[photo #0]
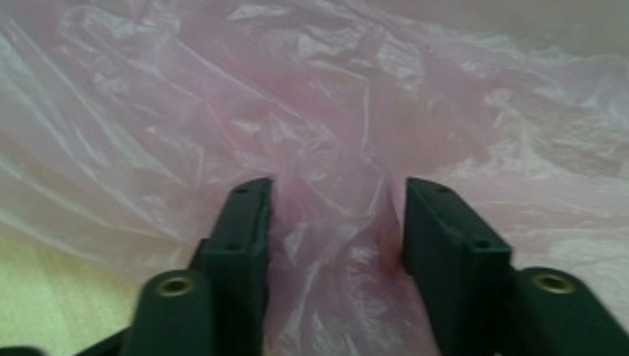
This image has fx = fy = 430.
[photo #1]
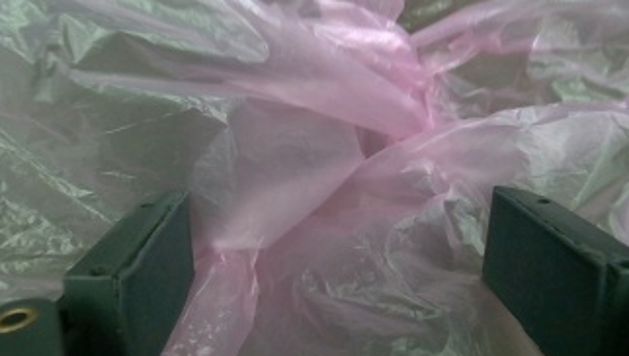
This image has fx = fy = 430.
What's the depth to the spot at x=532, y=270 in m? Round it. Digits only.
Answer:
0.08
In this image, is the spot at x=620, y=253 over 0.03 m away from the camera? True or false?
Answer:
true
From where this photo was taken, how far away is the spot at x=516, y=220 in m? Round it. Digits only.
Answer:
0.09
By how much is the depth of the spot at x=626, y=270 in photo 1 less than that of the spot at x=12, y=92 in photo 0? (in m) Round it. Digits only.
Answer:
0.06
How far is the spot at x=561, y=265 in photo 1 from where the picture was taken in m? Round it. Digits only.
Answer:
0.07
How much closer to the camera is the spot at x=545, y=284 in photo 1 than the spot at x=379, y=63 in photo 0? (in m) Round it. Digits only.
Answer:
0.07
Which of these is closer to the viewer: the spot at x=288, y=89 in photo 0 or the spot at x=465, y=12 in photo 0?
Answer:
spot at x=288, y=89 in photo 0
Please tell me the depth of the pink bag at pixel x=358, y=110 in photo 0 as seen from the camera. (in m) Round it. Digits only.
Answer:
0.13
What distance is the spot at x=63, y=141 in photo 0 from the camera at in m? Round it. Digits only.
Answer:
0.11
